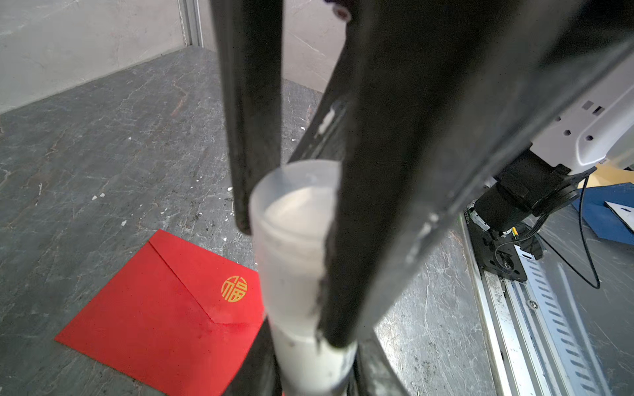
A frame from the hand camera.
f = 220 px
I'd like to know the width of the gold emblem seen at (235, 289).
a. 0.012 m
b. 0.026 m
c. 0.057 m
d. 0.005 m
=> b
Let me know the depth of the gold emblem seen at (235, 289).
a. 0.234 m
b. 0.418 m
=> a
